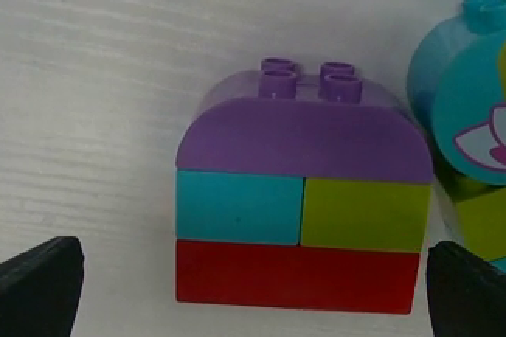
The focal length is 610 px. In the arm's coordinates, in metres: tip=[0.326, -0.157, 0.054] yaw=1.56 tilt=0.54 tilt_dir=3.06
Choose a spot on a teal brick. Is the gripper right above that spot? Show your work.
Teal brick: at (238, 208)
Where the gripper would land: (249, 245)
Offset right in the image: about -0.002 m
Offset up in the image: about 0.010 m
Image right, in the arm's axes = (cos(yaw), sin(yaw)) = (cos(1.56), sin(1.56)) = (0.011, 1.000)
Image up, in the arm's axes = (-sin(yaw), cos(yaw)) = (-1.000, 0.011)
Move = offset right * image right + offset up * image up = -0.002 * (0.011, 1.000) + 0.010 * (-1.000, 0.011) = (-0.010, -0.002) m
New position = tip + move = (0.326, -0.157) + (-0.010, -0.002) = (0.316, -0.159) m
Length of the move = sqrt((-0.010)^2 + (-0.002)^2) = 0.010 m
Lined up (within 0.02 m)? 0.010 < 0.02, so yes
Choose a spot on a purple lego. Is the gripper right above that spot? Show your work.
Purple lego: at (275, 120)
Where the gripper would land: (249, 245)
Offset right in the image: about 0.007 m
Offset up in the image: about 0.032 m
Image right, in the arm's axes = (cos(yaw), sin(yaw)) = (cos(1.56), sin(1.56)) = (0.011, 1.000)
Image up, in the arm's axes = (-sin(yaw), cos(yaw)) = (-1.000, 0.011)
Move = offset right * image right + offset up * image up = 0.007 * (0.011, 1.000) + 0.032 * (-1.000, 0.011) = (-0.032, 0.007) m
New position = tip + move = (0.326, -0.157) + (-0.032, 0.007) = (0.294, -0.150) m
Length of the move = sqrt((-0.032)^2 + 0.007^2) = 0.033 m
Lined up (within 0.02 m)? 0.033 >= 0.02, so no
